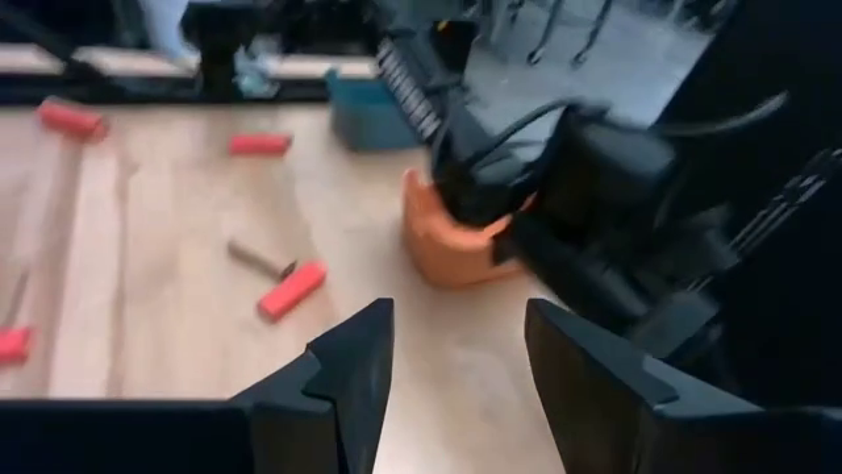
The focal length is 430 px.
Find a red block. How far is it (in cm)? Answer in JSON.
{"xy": [305, 281], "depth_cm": 44.0}
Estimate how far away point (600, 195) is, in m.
0.271
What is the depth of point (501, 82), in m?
3.246
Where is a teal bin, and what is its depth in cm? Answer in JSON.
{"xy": [370, 125], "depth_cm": 62.3}
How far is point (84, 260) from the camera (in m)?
0.417
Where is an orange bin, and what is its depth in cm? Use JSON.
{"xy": [449, 248], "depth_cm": 43.3}
